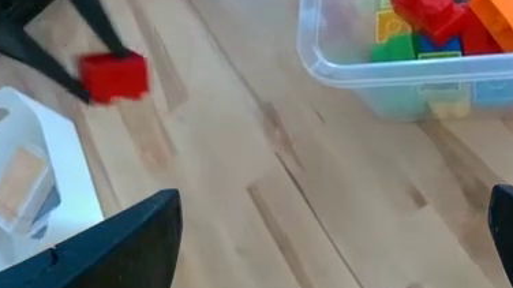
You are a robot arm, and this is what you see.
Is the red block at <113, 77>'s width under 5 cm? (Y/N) Y.
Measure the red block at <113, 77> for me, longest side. 3.5 cm.
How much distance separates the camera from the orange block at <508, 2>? 33.3 cm.
